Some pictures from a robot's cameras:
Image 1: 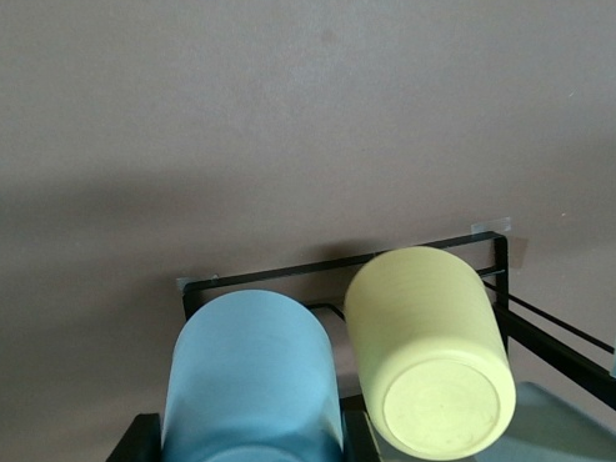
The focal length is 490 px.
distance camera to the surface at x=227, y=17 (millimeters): 291
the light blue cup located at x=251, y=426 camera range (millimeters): 132
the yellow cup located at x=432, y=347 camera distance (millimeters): 186
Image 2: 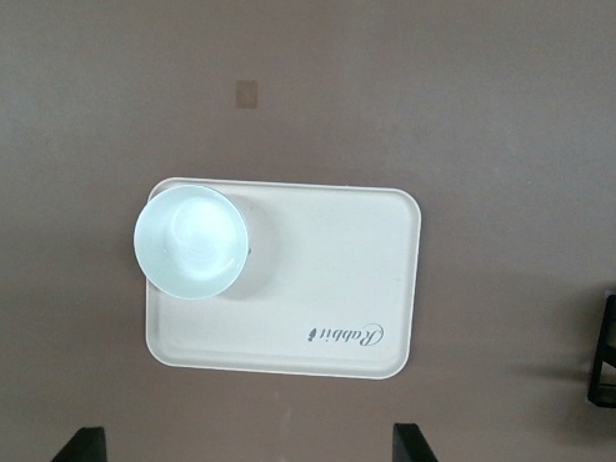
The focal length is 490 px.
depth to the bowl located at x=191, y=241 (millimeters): 536
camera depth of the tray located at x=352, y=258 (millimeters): 556
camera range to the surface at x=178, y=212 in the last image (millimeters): 526
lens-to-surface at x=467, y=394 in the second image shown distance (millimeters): 575
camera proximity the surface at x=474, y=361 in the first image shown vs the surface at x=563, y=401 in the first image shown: surface at x=474, y=361 in the first image shown
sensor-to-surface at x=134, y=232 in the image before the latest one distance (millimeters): 305
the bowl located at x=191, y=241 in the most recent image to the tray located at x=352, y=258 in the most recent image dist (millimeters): 183
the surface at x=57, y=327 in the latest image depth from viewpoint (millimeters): 561
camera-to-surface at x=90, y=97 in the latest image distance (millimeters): 536
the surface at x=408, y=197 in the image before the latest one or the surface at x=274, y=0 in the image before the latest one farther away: surface at x=408, y=197 in the image before the latest one
